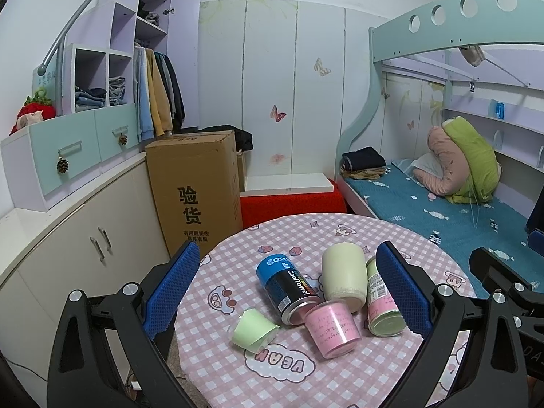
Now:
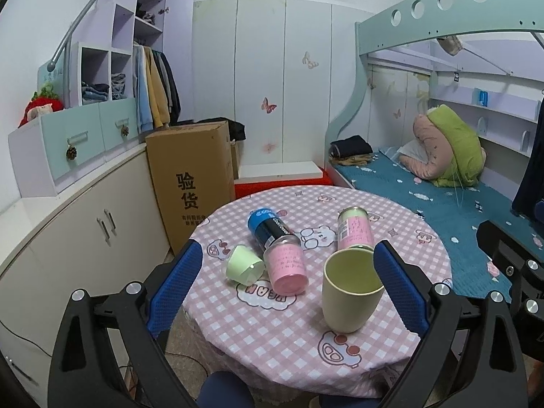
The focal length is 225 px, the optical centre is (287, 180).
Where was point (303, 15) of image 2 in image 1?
[316, 19]
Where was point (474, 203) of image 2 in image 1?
[490, 221]
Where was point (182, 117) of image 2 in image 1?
[186, 124]
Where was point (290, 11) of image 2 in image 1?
[301, 14]
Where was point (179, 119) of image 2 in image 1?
[183, 126]
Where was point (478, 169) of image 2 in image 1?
[493, 185]
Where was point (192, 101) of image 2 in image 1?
[197, 107]
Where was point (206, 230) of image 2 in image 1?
[207, 271]
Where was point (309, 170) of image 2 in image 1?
[319, 184]
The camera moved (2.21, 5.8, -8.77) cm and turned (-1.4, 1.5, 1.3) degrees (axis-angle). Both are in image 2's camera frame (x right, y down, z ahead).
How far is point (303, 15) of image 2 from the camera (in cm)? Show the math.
Match in image 1: (316, 19)
Lens distortion: too large to triangulate
Depth: about 146.8 cm
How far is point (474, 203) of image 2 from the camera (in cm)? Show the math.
Match in image 1: (490, 221)
Lens distortion: too large to triangulate
Depth: about 106.6 cm
